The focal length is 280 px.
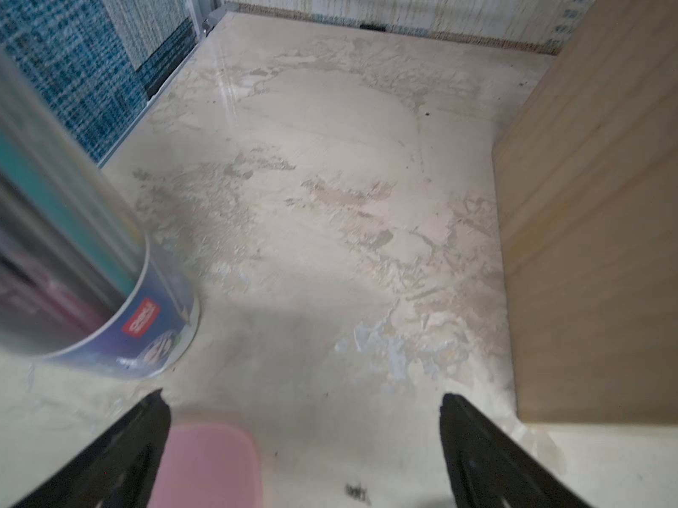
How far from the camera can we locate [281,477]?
14.1 centimetres

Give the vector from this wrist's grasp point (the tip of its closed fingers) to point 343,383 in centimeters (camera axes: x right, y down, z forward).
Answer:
(1.2, 2.0, 6.8)

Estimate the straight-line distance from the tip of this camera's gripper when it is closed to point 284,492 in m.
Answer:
0.075

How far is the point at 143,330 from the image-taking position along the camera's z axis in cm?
12.0

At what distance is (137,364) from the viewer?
130mm

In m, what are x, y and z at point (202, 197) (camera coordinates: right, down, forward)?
(-0.110, -0.043, 0.215)

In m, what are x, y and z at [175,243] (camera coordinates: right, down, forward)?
(-0.120, -0.007, 0.194)

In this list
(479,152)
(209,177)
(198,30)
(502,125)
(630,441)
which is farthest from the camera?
(198,30)

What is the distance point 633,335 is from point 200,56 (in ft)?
1.329

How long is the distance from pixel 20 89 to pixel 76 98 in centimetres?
27.2

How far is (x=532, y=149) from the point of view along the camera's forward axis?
0.202 metres

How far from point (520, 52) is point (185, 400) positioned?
45.3 centimetres

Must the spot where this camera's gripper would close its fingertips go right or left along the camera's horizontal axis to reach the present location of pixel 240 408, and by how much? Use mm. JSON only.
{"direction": "left", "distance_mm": 43}

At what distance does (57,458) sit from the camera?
0.130 m

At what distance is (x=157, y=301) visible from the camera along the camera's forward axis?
0.123 meters

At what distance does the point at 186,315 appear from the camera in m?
0.152

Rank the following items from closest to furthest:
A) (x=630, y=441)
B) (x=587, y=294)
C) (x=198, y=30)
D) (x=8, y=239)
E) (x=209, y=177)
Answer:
(x=8, y=239) < (x=587, y=294) < (x=630, y=441) < (x=209, y=177) < (x=198, y=30)

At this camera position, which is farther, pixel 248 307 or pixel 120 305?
pixel 248 307

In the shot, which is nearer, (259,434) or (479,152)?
(259,434)

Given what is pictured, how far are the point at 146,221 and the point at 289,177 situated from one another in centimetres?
11.5

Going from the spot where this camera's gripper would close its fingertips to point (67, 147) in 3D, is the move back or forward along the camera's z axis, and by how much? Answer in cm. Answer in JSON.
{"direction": "back", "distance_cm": 1.9}

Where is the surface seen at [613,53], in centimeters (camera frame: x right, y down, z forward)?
(13.2, -9.1, 15.3)

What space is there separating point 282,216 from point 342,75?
7.30 inches

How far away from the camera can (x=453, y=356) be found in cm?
17.7

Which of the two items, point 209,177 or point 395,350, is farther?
point 209,177

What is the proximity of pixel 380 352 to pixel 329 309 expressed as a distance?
0.126ft

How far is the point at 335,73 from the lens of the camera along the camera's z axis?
1.007 ft
